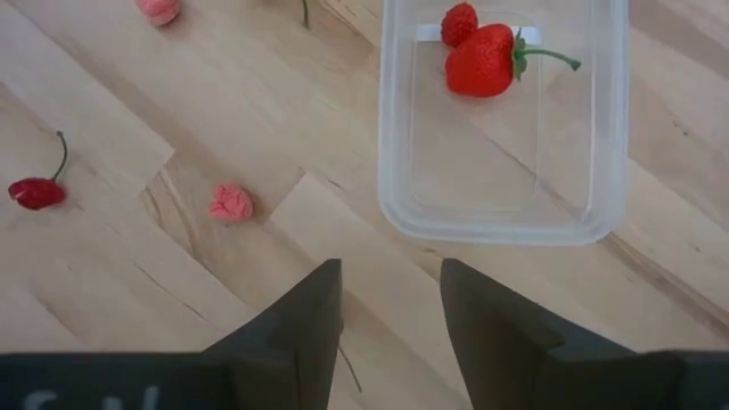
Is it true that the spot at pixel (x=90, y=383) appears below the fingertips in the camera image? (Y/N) Y
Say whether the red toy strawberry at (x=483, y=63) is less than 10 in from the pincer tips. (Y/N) Y
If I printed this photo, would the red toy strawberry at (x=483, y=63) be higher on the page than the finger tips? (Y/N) Y
